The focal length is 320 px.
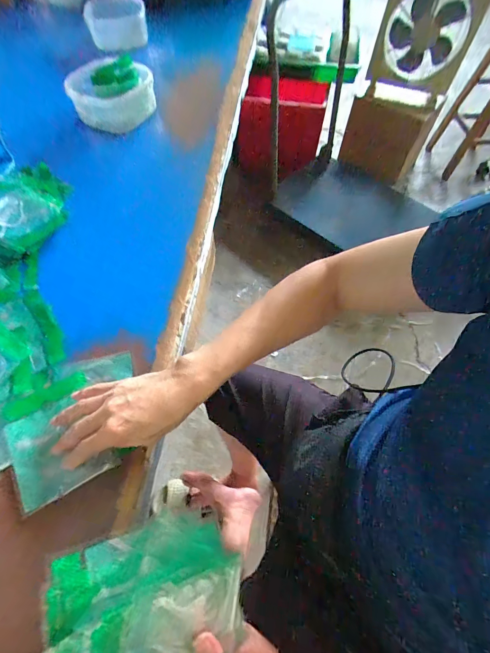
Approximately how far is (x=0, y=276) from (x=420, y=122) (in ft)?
5.068

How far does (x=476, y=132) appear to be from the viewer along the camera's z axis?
1351 millimetres

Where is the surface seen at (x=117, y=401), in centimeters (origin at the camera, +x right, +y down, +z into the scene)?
(-13.7, 8.0, 34.3)

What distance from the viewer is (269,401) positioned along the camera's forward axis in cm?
64.5

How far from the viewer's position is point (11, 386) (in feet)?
1.335

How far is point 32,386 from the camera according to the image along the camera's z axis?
1.349ft

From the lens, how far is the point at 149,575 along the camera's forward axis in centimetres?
28.4

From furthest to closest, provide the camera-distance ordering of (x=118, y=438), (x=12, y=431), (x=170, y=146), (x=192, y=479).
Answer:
(x=192, y=479) → (x=170, y=146) → (x=12, y=431) → (x=118, y=438)

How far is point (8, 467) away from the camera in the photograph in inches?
14.40

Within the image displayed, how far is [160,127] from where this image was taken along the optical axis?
2.427ft

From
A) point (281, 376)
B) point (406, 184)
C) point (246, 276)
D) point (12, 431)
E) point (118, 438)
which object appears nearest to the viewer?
point (118, 438)

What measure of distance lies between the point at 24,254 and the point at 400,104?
157.3cm

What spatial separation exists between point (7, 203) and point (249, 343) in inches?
20.40

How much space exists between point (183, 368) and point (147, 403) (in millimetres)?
52

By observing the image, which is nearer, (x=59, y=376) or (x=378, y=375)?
(x=59, y=376)

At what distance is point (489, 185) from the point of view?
5.062ft

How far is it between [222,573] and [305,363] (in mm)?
912

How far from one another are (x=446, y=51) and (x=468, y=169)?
2.190 feet

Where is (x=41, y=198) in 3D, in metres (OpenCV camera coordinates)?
(-0.369, -0.232, 0.580)

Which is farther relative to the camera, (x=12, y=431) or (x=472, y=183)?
(x=472, y=183)

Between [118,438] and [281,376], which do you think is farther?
[281,376]

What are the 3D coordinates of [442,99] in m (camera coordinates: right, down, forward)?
(0.780, -0.898, 1.259)

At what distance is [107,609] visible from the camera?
0.869 feet
